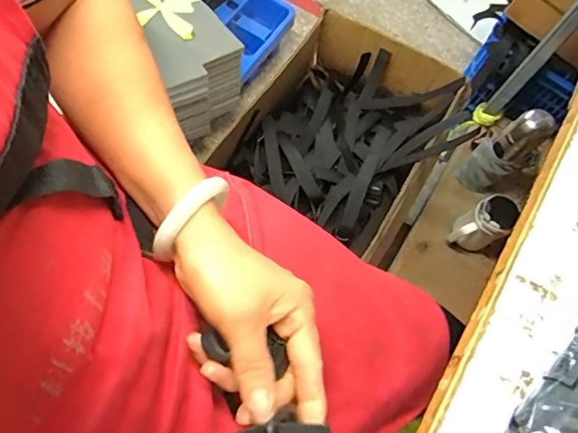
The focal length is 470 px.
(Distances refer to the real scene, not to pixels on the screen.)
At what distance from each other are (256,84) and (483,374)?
3.698 feet

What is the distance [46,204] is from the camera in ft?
0.757

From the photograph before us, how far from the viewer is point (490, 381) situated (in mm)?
348

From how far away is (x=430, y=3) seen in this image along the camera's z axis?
4.794 ft

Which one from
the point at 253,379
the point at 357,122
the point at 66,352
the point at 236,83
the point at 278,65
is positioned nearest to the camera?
the point at 66,352

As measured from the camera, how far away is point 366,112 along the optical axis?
97.0 centimetres

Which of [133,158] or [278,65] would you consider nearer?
[133,158]

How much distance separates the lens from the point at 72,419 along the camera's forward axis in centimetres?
22.6

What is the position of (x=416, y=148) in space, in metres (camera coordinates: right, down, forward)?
(0.214, -0.115, 0.811)

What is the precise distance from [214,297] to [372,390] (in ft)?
0.641

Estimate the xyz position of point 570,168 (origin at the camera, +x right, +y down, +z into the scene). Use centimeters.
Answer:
(24.2, -4.2, 42.4)

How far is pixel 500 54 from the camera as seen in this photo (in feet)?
3.579

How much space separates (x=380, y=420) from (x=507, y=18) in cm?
95.3

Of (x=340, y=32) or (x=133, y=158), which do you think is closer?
(x=133, y=158)

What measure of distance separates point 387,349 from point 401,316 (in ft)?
0.107

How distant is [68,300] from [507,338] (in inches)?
12.08

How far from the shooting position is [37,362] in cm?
21.5

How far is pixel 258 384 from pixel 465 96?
0.777 metres

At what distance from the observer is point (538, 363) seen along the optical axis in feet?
1.169

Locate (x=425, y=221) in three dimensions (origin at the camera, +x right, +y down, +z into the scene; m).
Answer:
(0.285, 0.011, 1.012)

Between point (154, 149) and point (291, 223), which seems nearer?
point (154, 149)

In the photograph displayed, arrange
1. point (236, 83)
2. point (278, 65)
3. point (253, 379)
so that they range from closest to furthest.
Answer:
point (253, 379)
point (236, 83)
point (278, 65)

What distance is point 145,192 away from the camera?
1.042 ft
